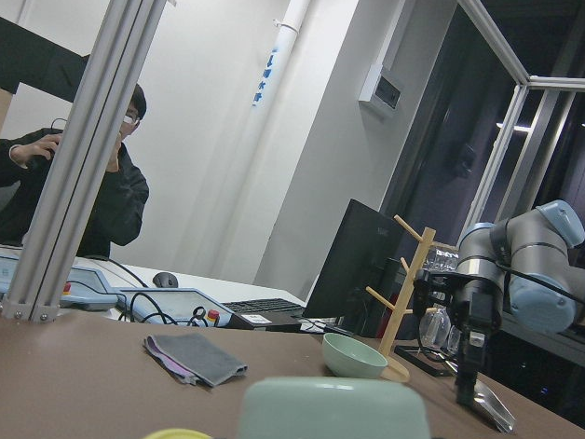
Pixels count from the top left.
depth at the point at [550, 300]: 585 mm
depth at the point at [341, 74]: 2650 mm
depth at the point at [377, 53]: 2814 mm
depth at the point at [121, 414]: 476 mm
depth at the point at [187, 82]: 2763 mm
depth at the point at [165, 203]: 2880 mm
